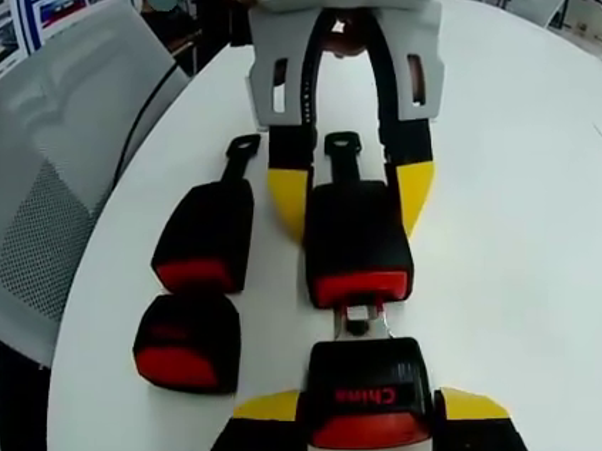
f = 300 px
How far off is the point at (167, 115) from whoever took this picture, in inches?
13.8 inches
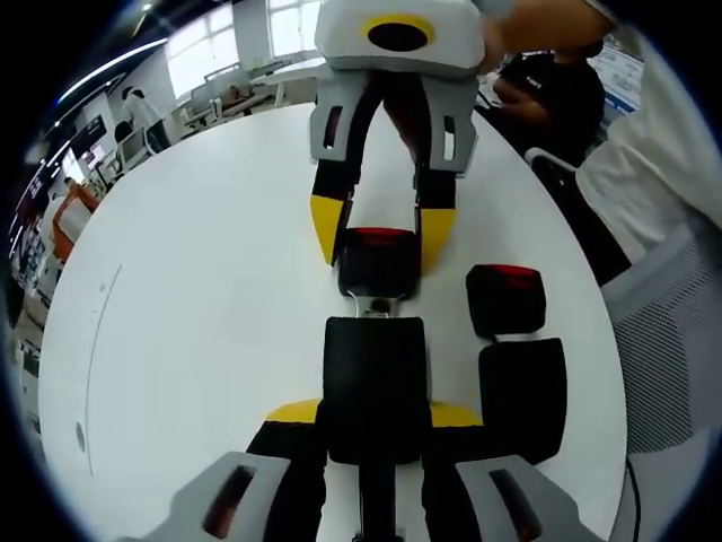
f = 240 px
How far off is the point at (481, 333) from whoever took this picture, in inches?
5.3 inches
